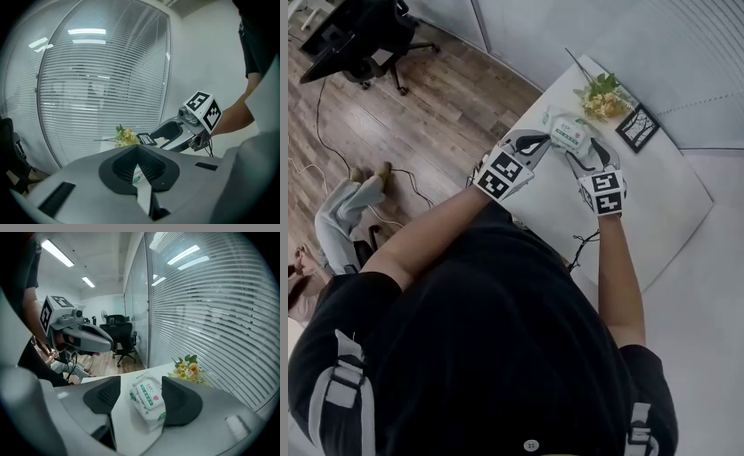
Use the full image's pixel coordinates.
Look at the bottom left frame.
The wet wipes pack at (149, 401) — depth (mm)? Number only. 176
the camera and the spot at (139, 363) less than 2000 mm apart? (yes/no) yes
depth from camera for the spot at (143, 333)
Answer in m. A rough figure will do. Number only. 1.14
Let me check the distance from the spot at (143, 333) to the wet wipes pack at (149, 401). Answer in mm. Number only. 1039
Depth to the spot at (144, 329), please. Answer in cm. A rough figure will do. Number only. 109
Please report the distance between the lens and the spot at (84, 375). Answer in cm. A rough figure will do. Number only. 87
